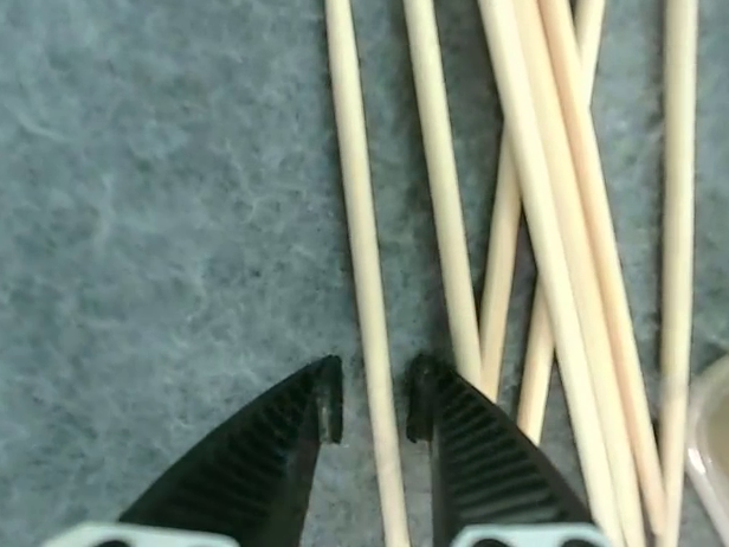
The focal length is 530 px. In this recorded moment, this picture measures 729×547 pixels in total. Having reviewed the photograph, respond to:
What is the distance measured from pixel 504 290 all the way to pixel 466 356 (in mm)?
17

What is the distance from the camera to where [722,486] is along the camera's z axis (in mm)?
120

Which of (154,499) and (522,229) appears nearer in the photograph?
(154,499)

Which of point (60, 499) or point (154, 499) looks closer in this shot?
point (154, 499)

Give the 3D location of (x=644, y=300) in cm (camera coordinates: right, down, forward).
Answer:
(6.4, 0.6, 12.0)

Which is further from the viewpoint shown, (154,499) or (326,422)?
(326,422)

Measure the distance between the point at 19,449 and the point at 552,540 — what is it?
11.2cm

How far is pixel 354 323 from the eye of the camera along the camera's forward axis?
4.71 inches

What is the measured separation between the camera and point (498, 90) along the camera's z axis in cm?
11.4

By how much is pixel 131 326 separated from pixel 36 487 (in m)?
0.043

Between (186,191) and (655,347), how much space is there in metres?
0.110

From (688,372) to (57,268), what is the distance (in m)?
0.141

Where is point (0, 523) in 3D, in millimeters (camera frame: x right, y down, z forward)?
(-83, 57, 122)

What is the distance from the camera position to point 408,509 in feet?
0.414

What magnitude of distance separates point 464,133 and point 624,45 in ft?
0.127

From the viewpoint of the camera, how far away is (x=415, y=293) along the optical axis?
11.9 cm

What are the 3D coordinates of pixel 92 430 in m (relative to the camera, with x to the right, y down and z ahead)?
(-0.060, 0.035, 0.120)

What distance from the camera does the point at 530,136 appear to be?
0.357ft

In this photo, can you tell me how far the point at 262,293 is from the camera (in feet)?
0.387

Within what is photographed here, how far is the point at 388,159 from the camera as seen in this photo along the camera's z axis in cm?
11.5

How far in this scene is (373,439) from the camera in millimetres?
123
